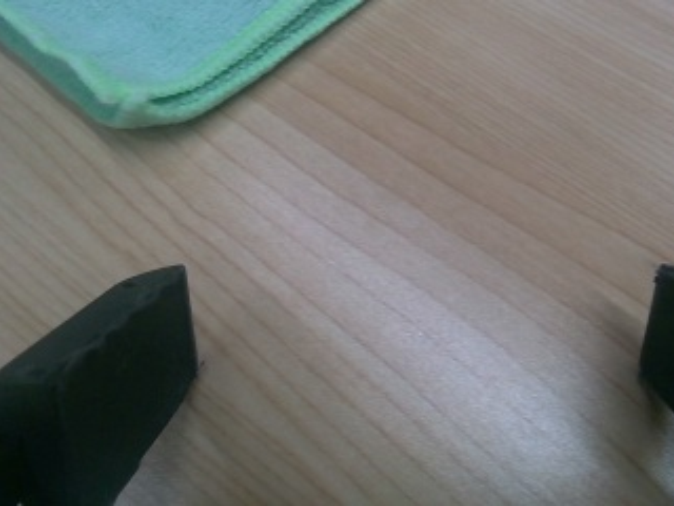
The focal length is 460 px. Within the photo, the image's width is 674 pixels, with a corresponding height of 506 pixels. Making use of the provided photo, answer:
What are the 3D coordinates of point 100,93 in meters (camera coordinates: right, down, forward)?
(-0.062, -0.042, 0.125)

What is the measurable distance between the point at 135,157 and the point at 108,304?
6.7cm

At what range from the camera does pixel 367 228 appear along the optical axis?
11.1 cm

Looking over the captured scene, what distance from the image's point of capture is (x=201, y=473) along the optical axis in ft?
0.30

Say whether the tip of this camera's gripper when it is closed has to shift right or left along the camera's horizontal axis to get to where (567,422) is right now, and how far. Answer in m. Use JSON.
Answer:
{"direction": "right", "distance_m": 0.027}

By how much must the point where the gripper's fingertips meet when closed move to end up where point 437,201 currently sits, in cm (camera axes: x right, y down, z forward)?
(0.6, -2.1, 0.1)

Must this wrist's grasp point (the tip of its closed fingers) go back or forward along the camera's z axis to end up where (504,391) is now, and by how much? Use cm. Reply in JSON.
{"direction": "back", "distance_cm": 2.0}

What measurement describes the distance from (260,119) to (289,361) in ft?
0.23

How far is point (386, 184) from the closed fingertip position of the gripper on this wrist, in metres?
0.03

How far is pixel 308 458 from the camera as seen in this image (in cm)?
9.0

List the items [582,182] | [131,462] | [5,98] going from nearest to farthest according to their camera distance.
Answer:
1. [131,462]
2. [582,182]
3. [5,98]

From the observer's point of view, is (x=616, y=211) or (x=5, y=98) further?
(x=5, y=98)

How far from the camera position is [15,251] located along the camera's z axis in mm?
117

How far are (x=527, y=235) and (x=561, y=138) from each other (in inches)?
1.27

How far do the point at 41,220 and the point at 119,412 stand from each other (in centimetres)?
7.6

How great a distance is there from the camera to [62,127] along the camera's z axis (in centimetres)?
13.5

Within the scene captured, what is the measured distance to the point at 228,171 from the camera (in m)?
0.12

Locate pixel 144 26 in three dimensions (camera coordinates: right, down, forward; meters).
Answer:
(-0.059, -0.070, 0.146)

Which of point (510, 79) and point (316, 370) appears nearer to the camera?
point (316, 370)

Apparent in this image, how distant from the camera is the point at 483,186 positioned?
0.371ft

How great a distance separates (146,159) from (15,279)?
0.138 ft

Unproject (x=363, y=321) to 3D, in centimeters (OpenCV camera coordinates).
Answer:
(0.6, 1.5, 10.1)

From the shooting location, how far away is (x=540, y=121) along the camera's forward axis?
0.12 meters

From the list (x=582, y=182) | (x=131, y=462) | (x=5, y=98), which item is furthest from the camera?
(x=5, y=98)

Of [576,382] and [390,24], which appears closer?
[576,382]

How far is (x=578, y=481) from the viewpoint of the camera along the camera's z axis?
82 mm

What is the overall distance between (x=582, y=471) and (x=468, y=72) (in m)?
0.11
